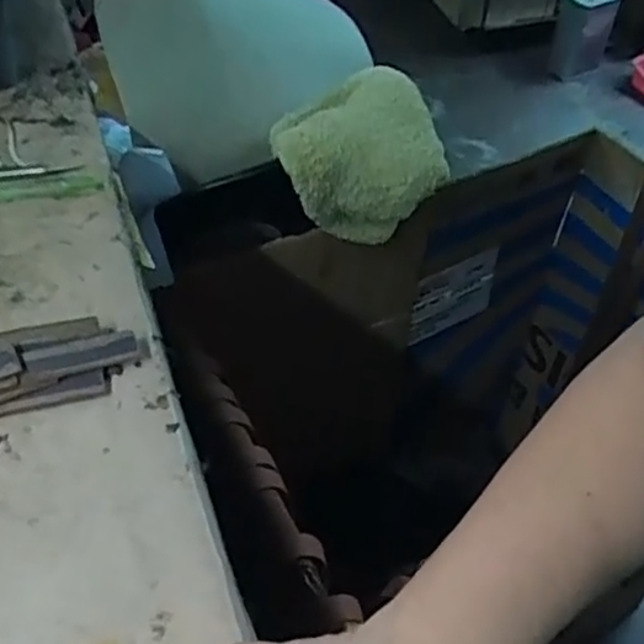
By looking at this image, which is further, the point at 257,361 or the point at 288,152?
the point at 257,361

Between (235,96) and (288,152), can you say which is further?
(235,96)

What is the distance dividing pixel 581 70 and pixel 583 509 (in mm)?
2150

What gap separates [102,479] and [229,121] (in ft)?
1.896

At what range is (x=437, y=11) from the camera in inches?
97.53

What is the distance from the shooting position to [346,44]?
2.866 feet

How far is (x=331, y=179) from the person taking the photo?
689mm

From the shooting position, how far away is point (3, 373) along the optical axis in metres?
0.410

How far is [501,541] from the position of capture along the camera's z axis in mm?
292

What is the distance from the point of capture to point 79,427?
409mm

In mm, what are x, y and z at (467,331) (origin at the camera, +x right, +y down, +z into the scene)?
(222, 16, 1117)

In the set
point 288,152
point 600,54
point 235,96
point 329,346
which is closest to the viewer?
point 288,152

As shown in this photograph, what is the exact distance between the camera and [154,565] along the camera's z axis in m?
0.357

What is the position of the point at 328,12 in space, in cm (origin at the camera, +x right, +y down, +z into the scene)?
(0.8, -34.9, 87.4)

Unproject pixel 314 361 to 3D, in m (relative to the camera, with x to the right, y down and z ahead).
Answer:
(-0.009, 0.055, 1.015)

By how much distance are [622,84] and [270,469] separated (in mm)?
2005

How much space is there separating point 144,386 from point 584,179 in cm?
72.8

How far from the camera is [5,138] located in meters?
0.585

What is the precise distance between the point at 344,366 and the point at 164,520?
0.667 metres

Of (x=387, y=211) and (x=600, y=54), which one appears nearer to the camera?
(x=387, y=211)

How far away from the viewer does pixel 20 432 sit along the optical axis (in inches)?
15.90

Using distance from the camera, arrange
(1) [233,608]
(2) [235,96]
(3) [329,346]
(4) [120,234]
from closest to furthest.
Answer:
(1) [233,608] → (4) [120,234] → (2) [235,96] → (3) [329,346]

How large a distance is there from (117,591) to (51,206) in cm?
29.2
